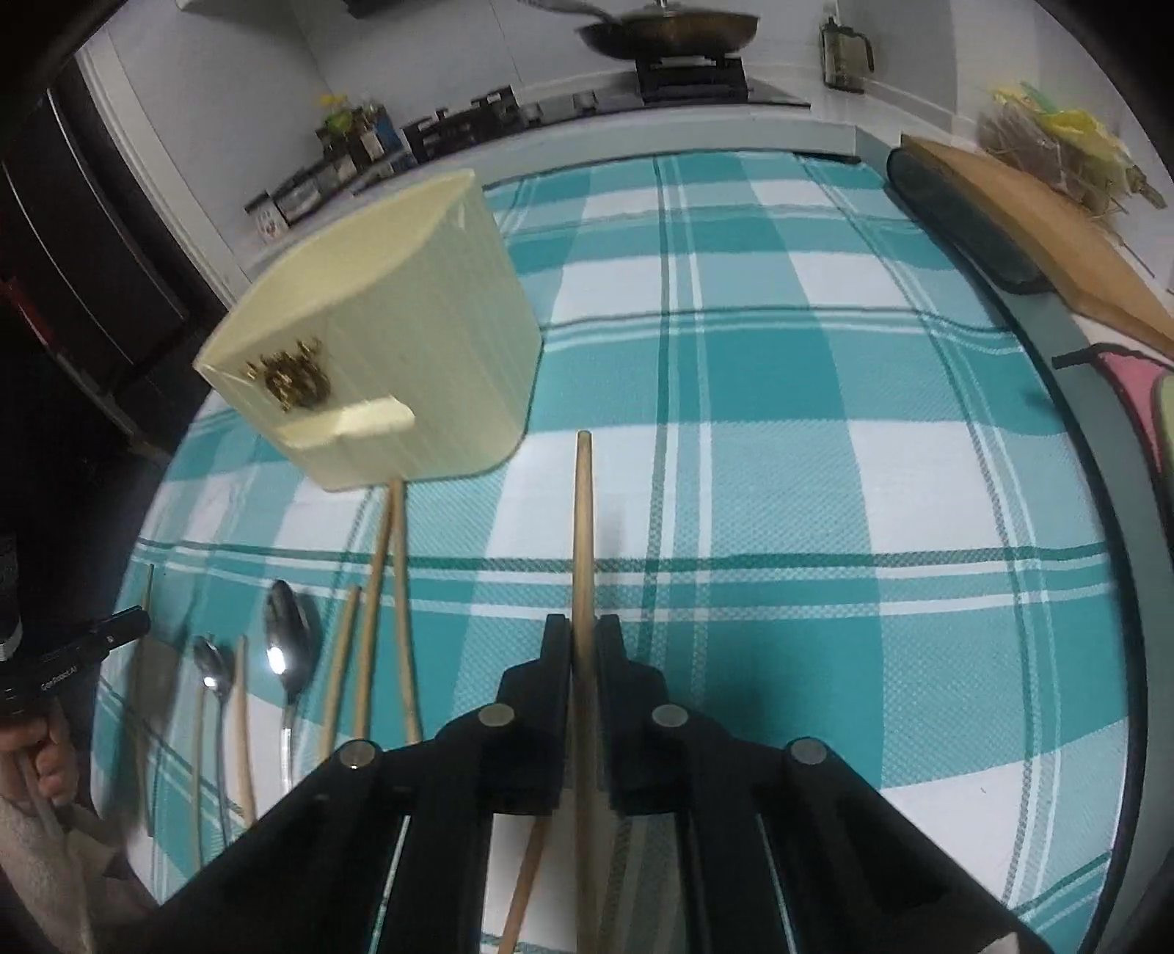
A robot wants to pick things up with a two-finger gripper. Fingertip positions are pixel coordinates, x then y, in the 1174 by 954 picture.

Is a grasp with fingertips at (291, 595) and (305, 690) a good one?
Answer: No

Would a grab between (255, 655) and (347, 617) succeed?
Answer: Yes

